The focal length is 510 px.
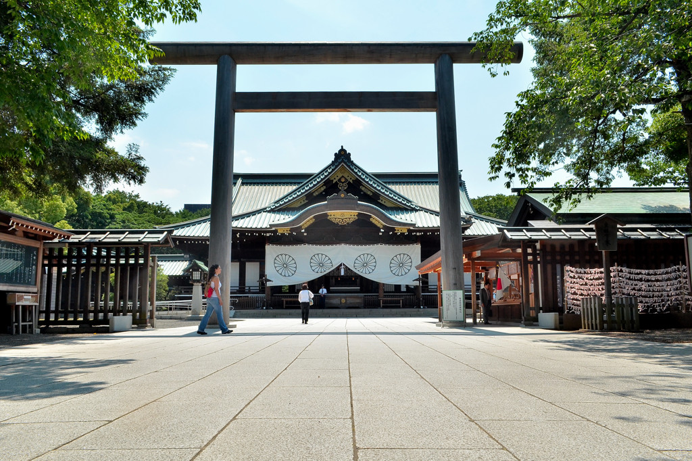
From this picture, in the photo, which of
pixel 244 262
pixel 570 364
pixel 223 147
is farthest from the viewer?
pixel 244 262

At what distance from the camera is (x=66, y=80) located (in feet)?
33.5

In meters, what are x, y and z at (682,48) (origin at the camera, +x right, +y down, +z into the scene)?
(4.66, -2.52, 7.09)

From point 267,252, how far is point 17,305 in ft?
43.6

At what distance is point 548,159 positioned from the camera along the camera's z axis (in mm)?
10594

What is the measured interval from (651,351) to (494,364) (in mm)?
2764

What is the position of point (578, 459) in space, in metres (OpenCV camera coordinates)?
(0.94, 0.93, 2.07)

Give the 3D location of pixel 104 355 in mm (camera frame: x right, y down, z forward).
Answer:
(-3002, 1549, 6359)

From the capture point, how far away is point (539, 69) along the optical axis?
15.5m

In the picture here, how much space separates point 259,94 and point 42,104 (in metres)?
7.28

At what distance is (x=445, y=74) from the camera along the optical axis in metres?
12.7

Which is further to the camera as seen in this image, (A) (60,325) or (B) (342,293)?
(B) (342,293)

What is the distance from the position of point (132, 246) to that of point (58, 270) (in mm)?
1772

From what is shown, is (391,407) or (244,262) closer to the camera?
(391,407)

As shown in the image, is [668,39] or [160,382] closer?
[160,382]

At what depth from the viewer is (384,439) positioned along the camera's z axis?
2.36 meters

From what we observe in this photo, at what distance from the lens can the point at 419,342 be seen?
27.0 feet

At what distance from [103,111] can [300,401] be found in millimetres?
10101

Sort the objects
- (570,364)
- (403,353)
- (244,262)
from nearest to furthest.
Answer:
(570,364)
(403,353)
(244,262)

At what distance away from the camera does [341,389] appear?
371cm

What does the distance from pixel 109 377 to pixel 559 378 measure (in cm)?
375

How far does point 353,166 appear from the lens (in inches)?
965

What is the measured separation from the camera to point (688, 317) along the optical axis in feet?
38.2
